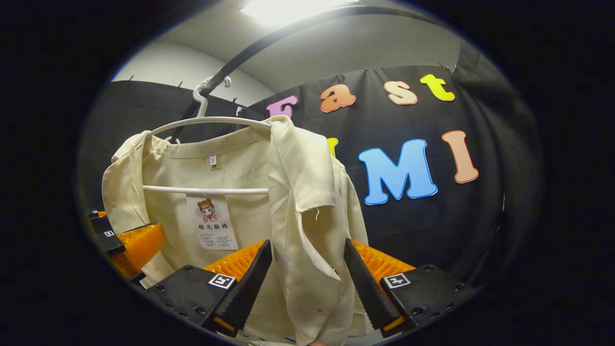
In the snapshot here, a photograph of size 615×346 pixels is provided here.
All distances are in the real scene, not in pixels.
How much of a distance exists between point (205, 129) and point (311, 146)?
43.30 inches

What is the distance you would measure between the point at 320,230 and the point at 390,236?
553 mm

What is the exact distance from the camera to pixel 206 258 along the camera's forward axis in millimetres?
140

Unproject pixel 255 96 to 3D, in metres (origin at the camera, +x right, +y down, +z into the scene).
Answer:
(-0.894, -1.515, 2.128)

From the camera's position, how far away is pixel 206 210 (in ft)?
0.47

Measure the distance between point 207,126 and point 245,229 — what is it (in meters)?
1.11

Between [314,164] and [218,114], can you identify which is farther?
[218,114]

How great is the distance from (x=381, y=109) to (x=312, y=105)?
422mm

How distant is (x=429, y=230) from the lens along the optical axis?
0.45 meters

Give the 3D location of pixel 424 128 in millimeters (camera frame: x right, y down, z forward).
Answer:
(549, -263, 542)

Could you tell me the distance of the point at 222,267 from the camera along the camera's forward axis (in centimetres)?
7.8

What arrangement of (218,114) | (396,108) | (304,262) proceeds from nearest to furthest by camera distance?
(304,262)
(396,108)
(218,114)

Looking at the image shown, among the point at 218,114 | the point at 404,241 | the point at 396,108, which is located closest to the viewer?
the point at 404,241

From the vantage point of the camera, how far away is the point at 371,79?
0.72 meters

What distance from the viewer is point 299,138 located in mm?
150

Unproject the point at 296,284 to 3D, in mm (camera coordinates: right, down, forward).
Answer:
(-13, 126, 120)

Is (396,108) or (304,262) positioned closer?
(304,262)

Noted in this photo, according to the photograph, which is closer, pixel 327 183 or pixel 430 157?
pixel 327 183

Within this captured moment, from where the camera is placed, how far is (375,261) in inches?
3.58

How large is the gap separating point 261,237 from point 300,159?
107mm

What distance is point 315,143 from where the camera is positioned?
0.492 ft

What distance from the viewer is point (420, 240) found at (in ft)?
1.50

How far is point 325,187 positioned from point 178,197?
176 mm
